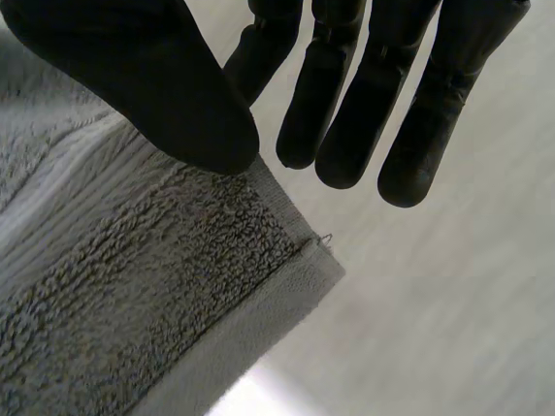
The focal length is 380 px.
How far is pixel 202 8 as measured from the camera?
0.581m

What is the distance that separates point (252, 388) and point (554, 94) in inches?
22.64

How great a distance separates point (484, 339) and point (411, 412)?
144mm

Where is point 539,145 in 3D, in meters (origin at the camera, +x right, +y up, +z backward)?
(0.347, 0.082, -0.492)

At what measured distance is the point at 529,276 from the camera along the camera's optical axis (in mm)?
502

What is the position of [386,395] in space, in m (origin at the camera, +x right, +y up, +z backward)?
(0.155, -0.266, -0.545)

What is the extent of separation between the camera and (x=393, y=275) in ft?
1.763

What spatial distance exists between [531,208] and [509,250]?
63mm

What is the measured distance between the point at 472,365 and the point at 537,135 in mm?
322

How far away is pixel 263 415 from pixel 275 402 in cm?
5.0

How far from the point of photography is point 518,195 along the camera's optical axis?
50.0 cm

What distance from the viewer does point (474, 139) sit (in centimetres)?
50.8

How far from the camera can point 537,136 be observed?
0.492m

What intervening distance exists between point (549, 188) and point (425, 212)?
160mm

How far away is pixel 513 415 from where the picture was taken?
1.683ft

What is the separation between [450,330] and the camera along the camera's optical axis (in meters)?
0.525

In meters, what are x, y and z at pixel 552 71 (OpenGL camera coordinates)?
(0.361, 0.179, -0.485)

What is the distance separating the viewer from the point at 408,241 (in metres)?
0.532
